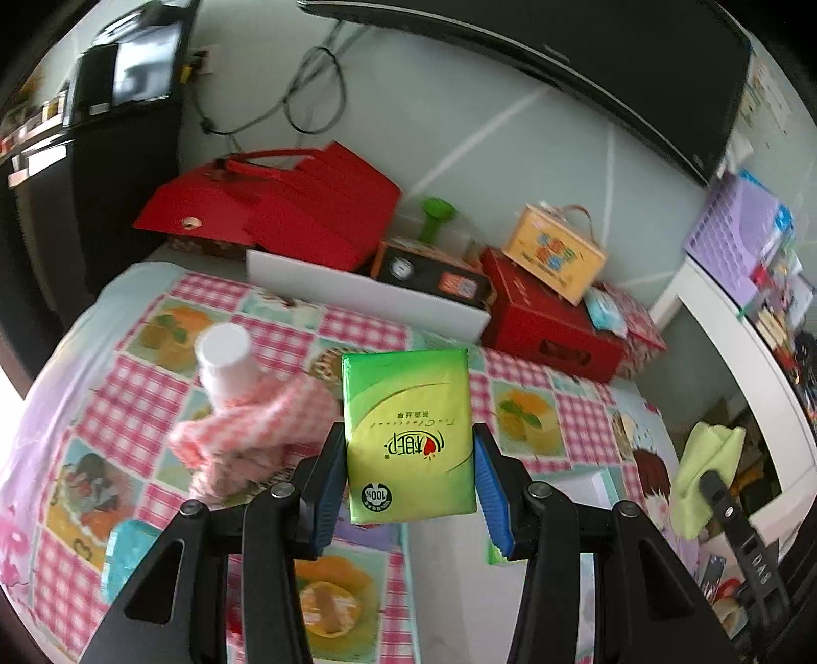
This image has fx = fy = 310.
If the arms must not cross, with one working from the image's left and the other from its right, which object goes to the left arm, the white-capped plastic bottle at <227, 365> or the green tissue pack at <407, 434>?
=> The white-capped plastic bottle
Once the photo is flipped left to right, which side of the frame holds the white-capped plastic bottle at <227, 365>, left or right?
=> Right
